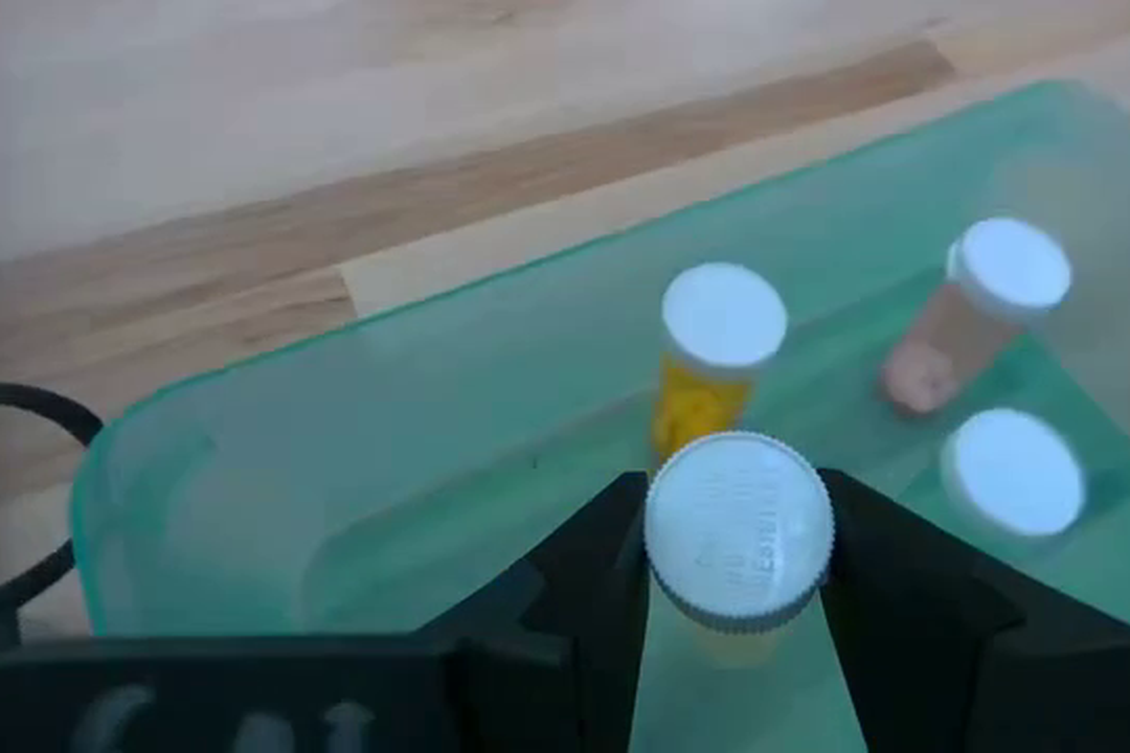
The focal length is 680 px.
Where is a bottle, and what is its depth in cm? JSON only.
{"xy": [1009, 272], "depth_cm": 16.4}
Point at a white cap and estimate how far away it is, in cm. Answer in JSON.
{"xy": [739, 530], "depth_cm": 9.2}
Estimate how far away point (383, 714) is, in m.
0.036
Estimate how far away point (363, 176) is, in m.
0.241
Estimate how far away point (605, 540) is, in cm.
7.9
